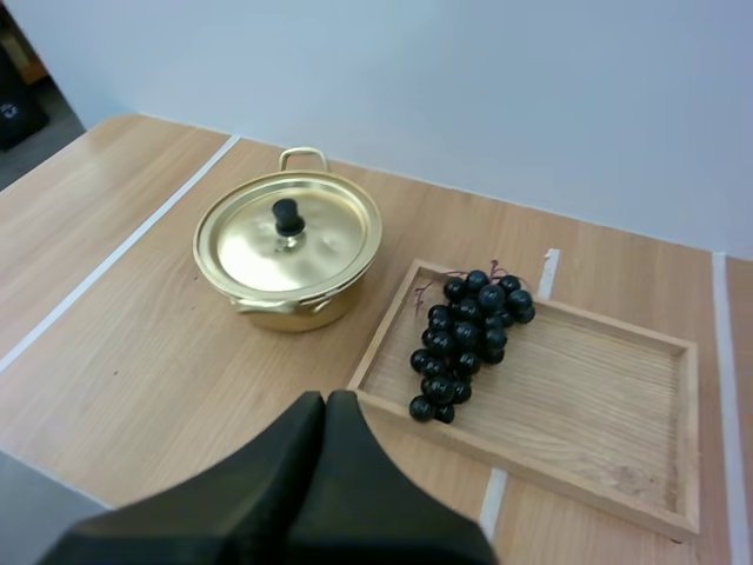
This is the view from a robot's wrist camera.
### Depth reading at the pot?
about 40.3 centimeters

### Quick check: the pot wider than 7.9 centimeters?
yep

### depth of the tray
about 37.1 centimeters

